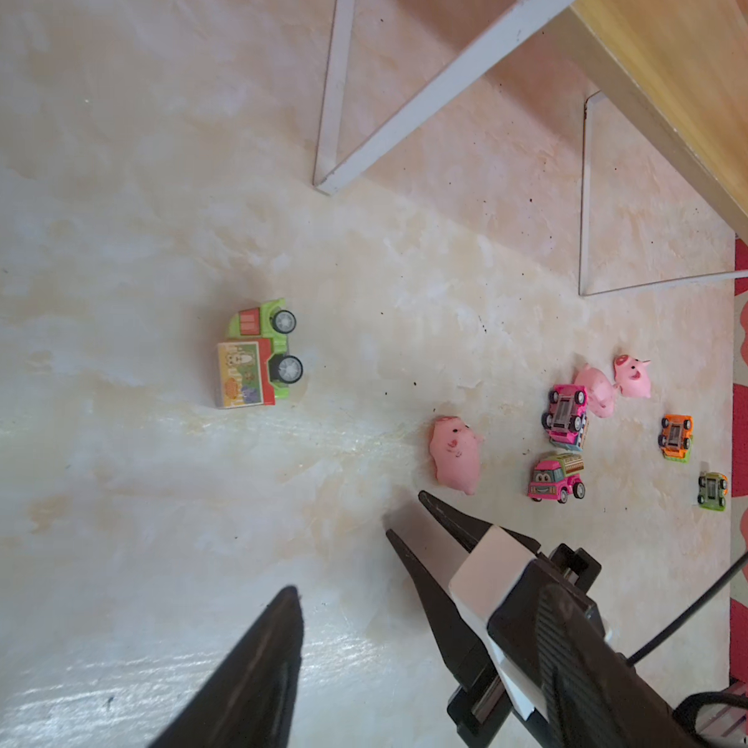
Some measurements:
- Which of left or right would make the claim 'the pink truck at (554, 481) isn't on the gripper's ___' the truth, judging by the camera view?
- Left
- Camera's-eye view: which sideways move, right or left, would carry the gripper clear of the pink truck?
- Left
